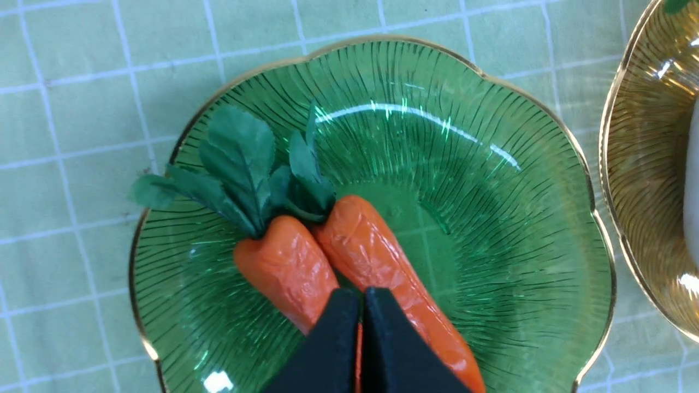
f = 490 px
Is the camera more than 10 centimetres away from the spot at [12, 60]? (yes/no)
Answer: Yes
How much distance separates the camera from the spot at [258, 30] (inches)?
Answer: 10.8 inches
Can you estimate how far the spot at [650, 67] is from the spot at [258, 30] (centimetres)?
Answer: 22.3 centimetres
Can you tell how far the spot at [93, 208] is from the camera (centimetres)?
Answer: 27.0 centimetres
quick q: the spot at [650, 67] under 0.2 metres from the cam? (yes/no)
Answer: No
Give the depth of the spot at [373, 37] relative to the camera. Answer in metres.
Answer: 0.237 metres
